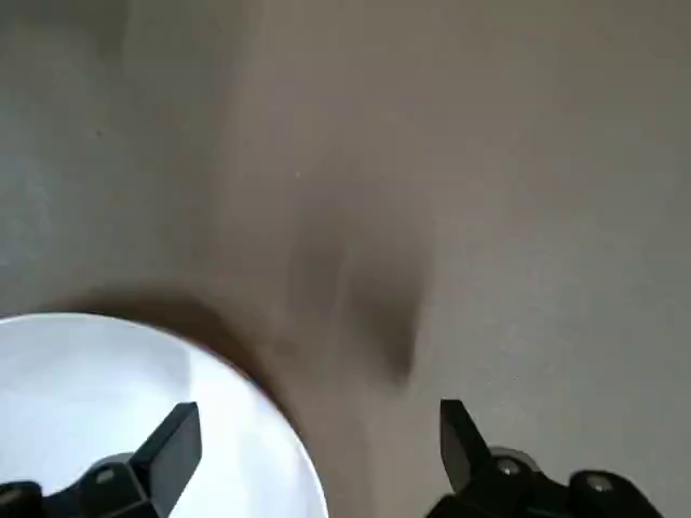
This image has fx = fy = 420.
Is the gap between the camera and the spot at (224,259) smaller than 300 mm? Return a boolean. True
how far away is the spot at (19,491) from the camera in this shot 94 mm
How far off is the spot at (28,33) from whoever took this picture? 141 mm
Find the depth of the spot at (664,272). 161 mm
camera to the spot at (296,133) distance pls 149 mm
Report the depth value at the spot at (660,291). 162 mm
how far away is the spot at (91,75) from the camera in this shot 144 mm
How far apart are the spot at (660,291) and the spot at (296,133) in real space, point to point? 153 mm
